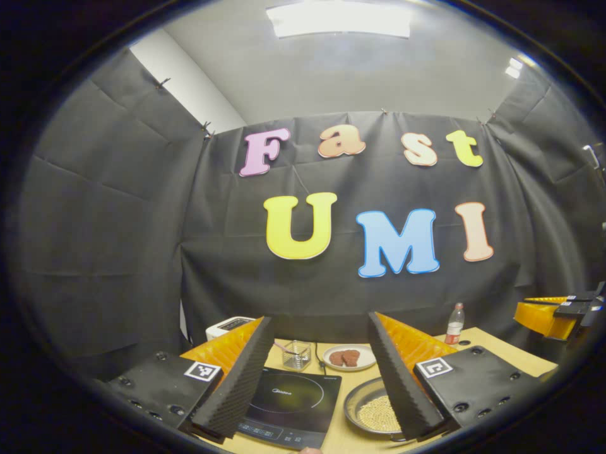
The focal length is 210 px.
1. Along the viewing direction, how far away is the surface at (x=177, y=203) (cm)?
101.1
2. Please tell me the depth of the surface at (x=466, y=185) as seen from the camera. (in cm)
79.5
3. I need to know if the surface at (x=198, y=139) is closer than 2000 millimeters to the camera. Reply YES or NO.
YES.
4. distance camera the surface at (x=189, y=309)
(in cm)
93.9
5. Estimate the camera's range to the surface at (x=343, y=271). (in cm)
83.6
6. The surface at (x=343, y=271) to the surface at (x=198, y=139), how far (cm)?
139.7
